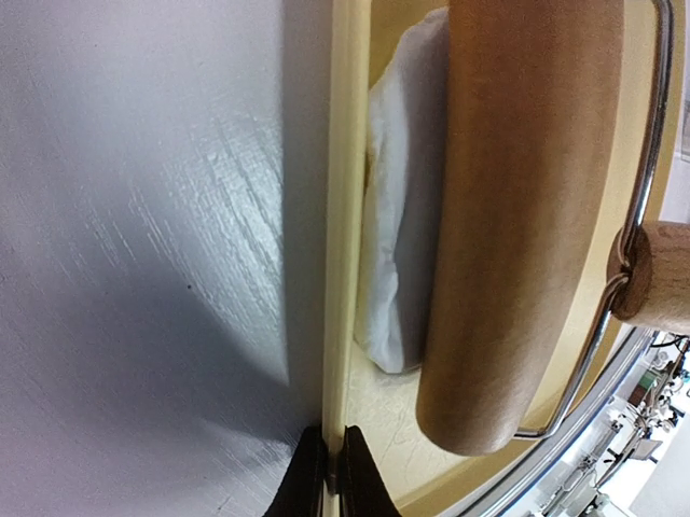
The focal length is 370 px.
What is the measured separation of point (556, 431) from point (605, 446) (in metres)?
0.640

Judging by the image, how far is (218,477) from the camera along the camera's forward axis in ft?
0.281

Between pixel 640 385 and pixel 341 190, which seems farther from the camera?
pixel 640 385

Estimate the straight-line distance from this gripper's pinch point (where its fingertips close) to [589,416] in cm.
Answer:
35.5

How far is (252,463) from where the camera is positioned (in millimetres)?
89

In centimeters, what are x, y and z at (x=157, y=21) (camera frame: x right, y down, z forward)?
(-2.7, -3.5, 4.4)

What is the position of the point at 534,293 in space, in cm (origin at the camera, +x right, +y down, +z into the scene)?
(3.6, 0.8, 6.0)

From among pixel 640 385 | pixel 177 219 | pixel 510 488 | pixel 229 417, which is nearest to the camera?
pixel 177 219

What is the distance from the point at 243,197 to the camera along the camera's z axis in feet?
0.203

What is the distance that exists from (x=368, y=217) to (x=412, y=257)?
0.50 inches

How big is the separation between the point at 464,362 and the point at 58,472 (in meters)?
0.100

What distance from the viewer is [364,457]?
0.245 ft

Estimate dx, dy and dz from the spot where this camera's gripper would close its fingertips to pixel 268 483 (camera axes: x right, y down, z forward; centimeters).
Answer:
(-2.1, 1.9, 0.3)

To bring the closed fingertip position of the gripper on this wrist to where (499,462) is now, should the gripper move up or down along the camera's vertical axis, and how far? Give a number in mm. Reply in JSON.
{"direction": "down", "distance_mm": 68}

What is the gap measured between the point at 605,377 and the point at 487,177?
0.363 m

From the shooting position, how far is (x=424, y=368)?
0.084m

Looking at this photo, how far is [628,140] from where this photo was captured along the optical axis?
127mm

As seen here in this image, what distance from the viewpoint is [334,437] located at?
8.5 cm

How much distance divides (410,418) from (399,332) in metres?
0.051

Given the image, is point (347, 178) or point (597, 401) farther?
point (597, 401)

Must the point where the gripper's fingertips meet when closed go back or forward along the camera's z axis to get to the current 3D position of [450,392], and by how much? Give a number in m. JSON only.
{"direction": "back", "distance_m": 0.018}

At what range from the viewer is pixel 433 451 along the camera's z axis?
0.134m

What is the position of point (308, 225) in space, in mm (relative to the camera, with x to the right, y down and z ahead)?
(-5, -5, 70)

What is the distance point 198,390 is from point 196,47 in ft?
0.219

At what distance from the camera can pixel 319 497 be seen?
0.067 metres

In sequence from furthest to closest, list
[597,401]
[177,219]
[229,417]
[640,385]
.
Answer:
[640,385]
[597,401]
[229,417]
[177,219]
